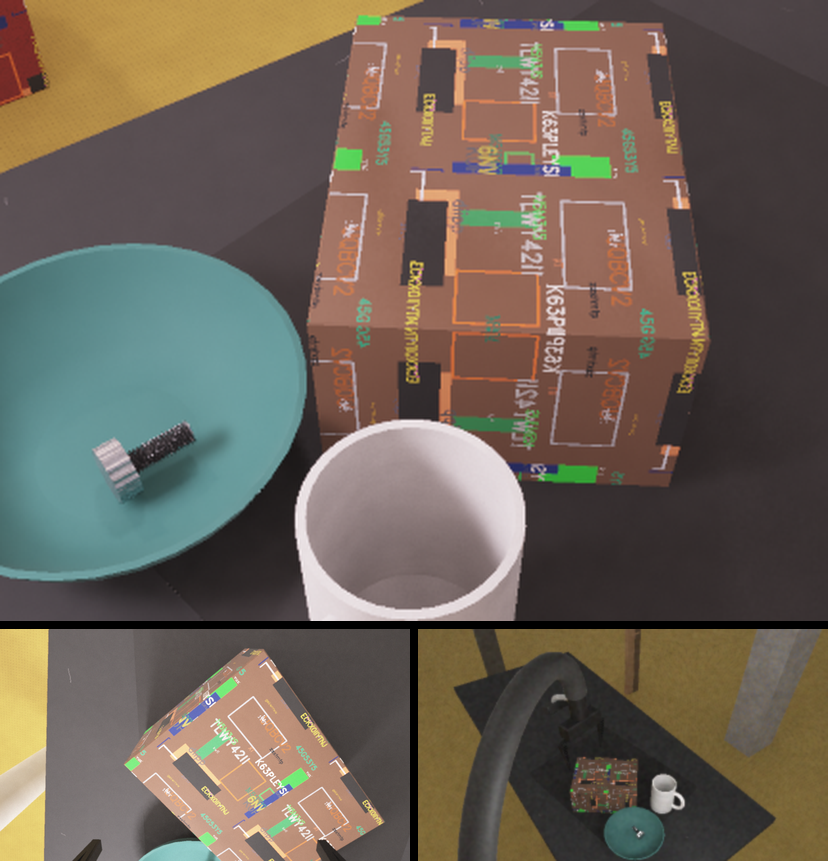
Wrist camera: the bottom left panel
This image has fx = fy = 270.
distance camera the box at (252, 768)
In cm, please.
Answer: It's roughly 22.2 centimeters from the lens.
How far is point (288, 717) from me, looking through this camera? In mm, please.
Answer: Looks like 207 millimeters.
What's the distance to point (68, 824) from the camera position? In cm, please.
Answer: 34.8 centimeters, roughly.
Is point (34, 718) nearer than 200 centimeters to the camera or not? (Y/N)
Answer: Y.
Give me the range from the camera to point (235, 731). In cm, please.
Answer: That's 21.1 centimeters.
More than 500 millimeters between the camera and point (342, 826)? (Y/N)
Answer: N.
